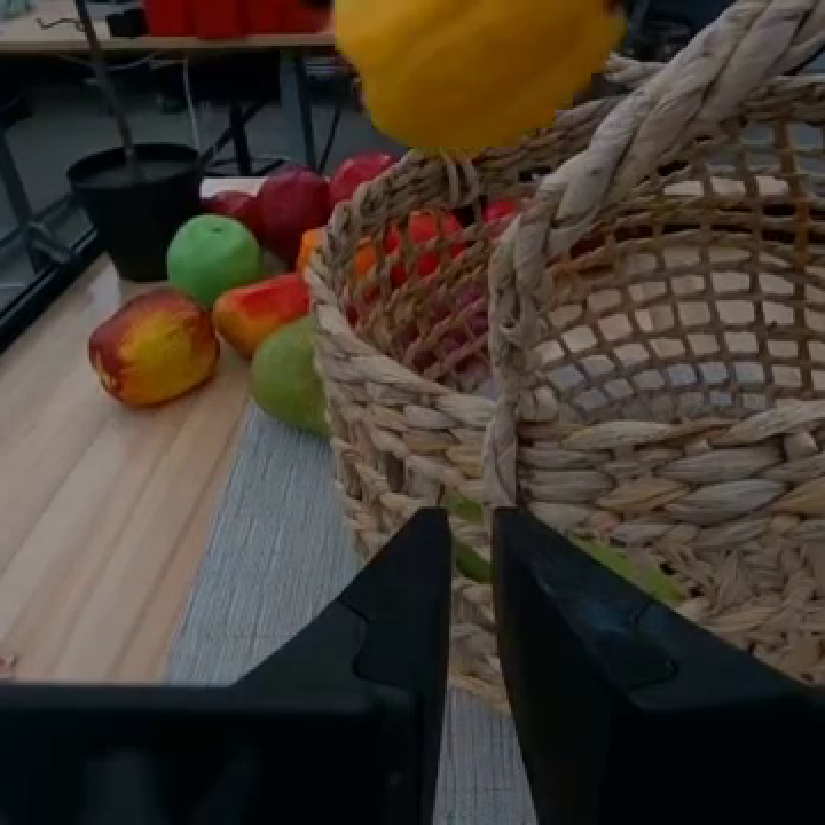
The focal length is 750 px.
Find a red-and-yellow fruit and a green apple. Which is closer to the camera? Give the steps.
Red-and-yellow fruit: at (150, 347), depth: about 51.2 cm
Green apple: at (211, 250), depth: about 60.8 cm
Depths: 51.2 < 60.8
Answer: red-and-yellow fruit
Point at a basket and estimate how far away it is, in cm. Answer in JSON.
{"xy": [771, 358], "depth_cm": 41.2}
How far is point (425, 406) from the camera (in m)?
0.21
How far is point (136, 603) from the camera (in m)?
0.39
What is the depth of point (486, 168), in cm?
37.9
